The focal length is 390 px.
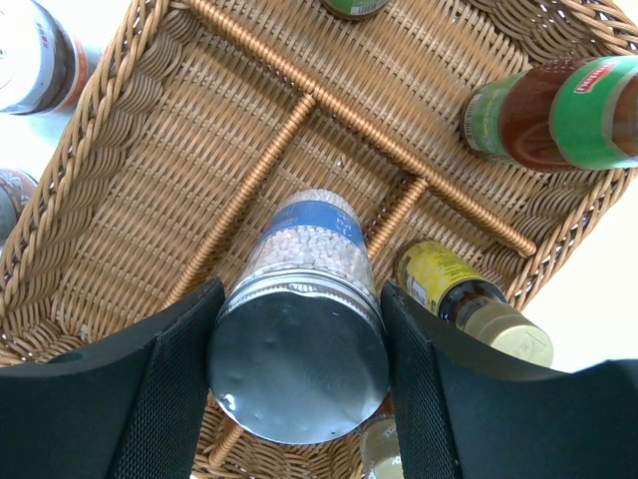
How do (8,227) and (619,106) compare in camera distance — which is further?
(8,227)

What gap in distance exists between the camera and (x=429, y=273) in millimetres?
230

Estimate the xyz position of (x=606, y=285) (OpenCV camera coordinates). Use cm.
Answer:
(23.5, 3.3, 31.5)

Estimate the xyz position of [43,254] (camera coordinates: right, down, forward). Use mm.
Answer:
(-185, 7, 259)

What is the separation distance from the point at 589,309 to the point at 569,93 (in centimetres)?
24.4

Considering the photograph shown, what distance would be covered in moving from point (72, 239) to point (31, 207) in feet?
0.181

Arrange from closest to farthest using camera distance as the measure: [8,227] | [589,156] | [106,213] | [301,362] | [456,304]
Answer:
[301,362], [589,156], [456,304], [8,227], [106,213]

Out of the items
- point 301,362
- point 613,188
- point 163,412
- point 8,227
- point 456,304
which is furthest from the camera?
point 8,227

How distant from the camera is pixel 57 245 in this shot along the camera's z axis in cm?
27.1

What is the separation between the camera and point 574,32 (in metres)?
0.226

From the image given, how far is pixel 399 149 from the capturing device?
0.227 m

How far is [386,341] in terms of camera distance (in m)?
0.119

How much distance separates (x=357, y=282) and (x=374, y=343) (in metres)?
0.021

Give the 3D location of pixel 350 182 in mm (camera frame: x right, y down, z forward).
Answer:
(23, -46, 287)

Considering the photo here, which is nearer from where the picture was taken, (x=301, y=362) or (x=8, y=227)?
(x=301, y=362)

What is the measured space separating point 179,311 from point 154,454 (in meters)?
0.036

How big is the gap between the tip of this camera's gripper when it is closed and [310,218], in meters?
0.038

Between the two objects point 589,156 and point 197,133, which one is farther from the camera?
point 197,133

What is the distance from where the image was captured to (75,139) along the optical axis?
225mm

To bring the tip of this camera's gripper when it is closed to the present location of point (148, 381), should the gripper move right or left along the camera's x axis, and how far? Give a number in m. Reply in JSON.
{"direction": "left", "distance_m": 0.030}

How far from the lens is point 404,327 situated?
0.107 meters

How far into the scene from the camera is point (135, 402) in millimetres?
77

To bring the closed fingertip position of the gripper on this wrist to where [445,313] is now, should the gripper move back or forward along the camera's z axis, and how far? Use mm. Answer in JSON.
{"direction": "forward", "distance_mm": 46}

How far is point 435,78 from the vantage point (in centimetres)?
26.8

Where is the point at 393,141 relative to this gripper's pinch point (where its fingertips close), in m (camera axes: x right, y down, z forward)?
(0.049, -0.077, 0.077)

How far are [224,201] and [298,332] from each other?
0.199m

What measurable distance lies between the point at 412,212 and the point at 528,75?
128 millimetres
